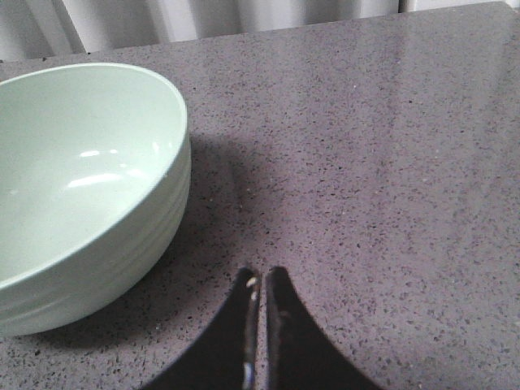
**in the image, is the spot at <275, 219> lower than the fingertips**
No

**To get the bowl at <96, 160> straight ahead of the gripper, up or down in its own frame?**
Down

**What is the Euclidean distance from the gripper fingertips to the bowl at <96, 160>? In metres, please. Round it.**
About 0.25m

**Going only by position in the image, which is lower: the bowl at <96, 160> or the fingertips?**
The fingertips

